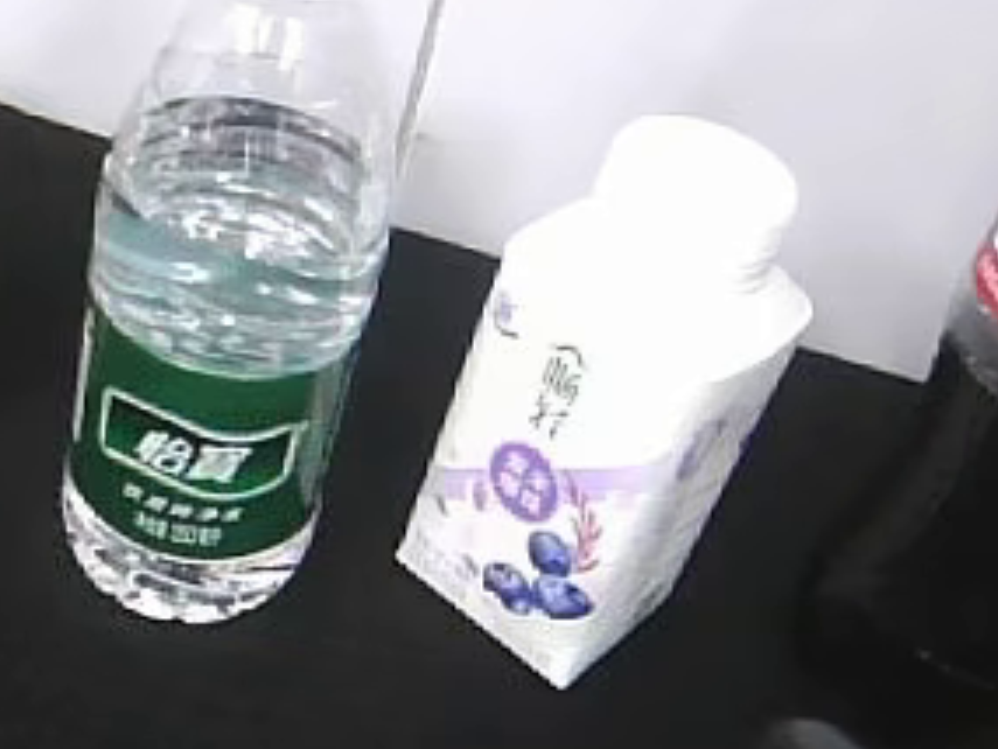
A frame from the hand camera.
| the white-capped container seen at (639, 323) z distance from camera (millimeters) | 342 |
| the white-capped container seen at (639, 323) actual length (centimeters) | 12 |
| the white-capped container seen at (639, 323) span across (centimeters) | 6 |
